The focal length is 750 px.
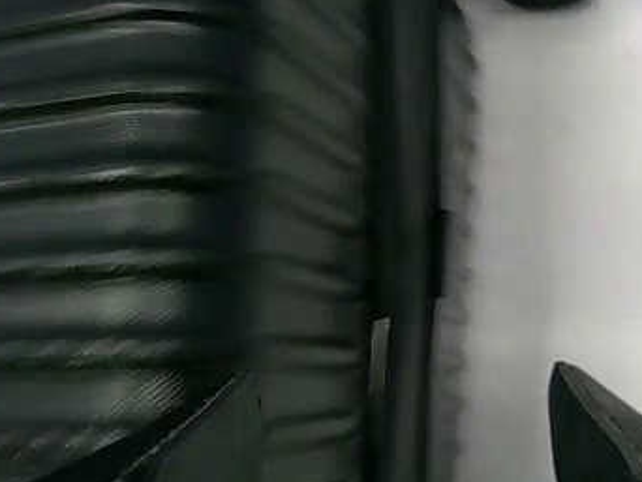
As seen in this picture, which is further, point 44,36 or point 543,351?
point 543,351

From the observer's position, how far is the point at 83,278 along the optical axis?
16.0 cm

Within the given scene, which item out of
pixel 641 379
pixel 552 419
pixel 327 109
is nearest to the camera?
pixel 552 419

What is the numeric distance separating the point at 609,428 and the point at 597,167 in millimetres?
258

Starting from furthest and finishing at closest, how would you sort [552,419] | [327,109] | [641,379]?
1. [641,379]
2. [327,109]
3. [552,419]

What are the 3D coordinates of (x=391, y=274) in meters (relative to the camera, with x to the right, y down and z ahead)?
(0.019, 0.009, 0.204)

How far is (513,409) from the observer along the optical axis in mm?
326

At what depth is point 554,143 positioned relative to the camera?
1.128 ft

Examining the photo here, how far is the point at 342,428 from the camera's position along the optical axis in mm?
184

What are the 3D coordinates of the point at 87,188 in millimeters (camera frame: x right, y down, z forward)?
(-48, -11, 164)

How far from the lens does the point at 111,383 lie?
6.03 inches

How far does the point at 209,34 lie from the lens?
6.45 inches

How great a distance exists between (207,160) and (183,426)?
0.216 feet

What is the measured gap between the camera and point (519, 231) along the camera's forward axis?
342 mm

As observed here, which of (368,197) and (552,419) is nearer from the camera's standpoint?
(552,419)

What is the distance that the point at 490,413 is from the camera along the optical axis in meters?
0.33

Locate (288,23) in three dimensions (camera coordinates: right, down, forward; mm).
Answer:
(-7, -50, 177)

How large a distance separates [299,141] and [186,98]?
28mm

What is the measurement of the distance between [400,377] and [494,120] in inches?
7.62

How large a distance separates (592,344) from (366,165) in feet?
0.56

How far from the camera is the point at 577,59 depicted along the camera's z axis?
0.35 metres

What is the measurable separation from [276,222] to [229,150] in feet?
0.06
